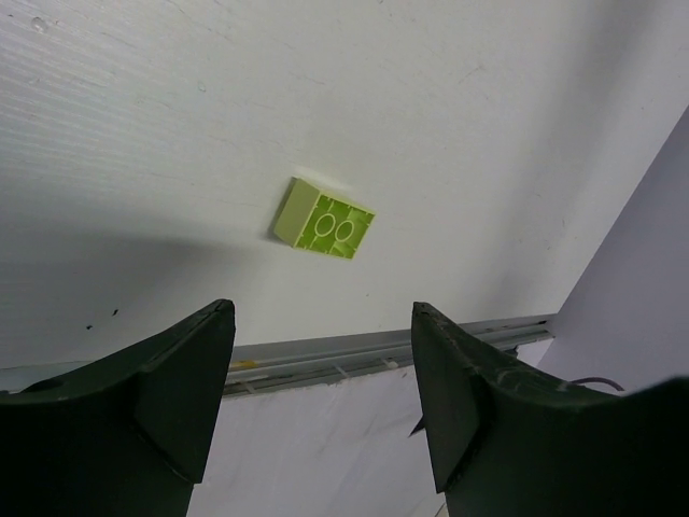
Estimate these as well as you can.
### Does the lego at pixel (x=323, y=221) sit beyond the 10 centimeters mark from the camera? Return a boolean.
true

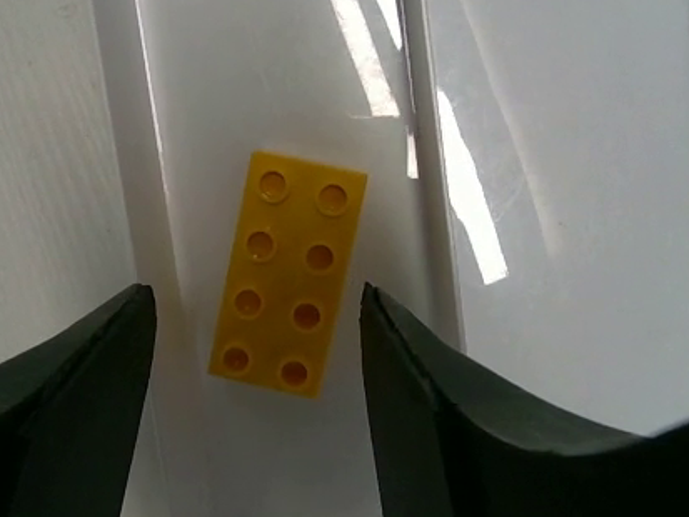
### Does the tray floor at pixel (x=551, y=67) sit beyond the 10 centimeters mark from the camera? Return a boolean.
true

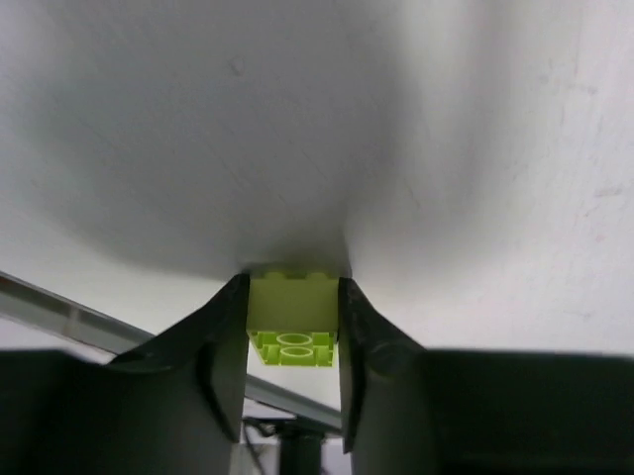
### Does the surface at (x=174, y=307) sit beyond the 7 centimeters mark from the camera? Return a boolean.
true

